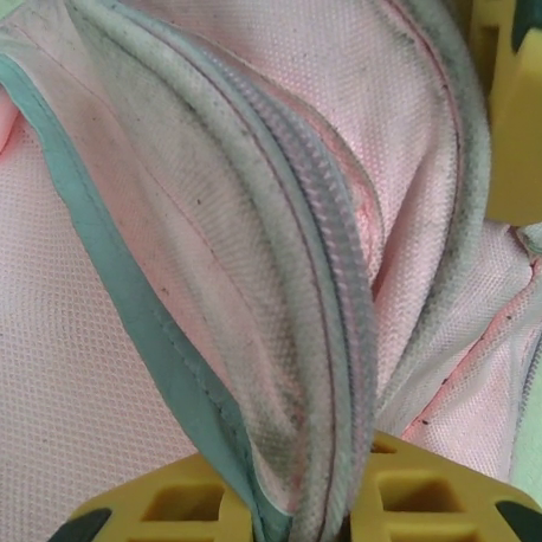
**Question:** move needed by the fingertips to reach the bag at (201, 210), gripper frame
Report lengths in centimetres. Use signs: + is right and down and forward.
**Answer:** [-1.4, -5.1, -0.3]

